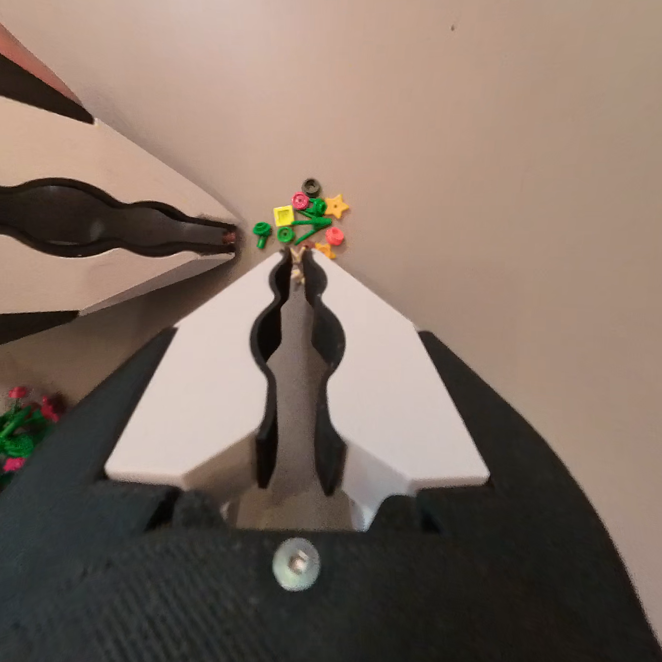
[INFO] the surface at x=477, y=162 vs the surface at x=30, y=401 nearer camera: The surface at x=477, y=162.
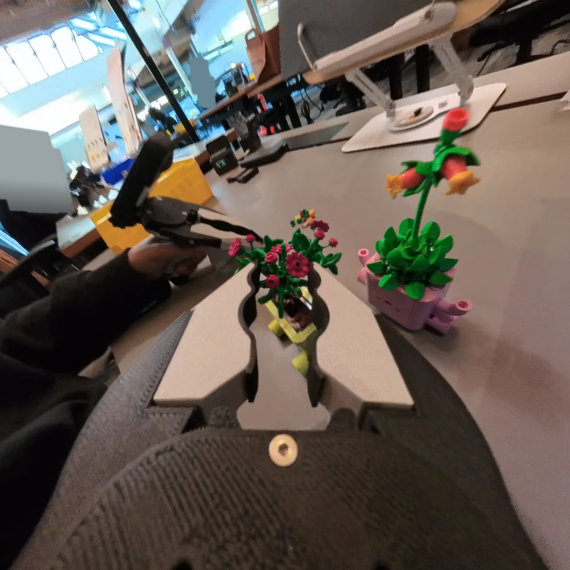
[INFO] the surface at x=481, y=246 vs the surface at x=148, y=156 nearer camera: The surface at x=481, y=246.
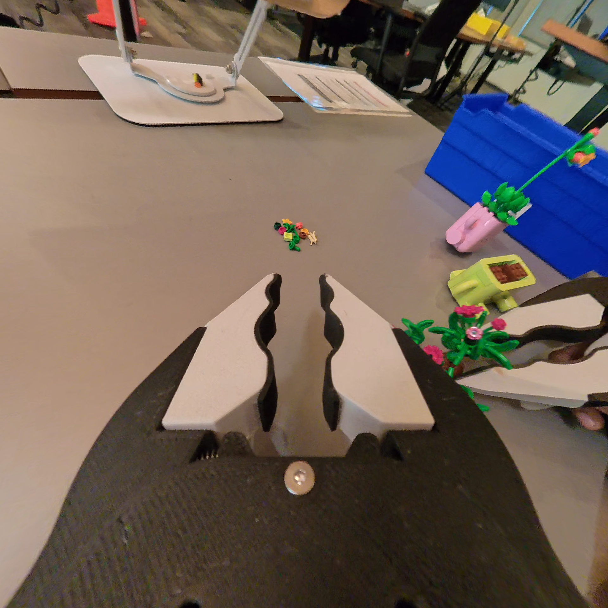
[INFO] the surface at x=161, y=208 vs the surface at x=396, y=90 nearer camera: The surface at x=161, y=208.
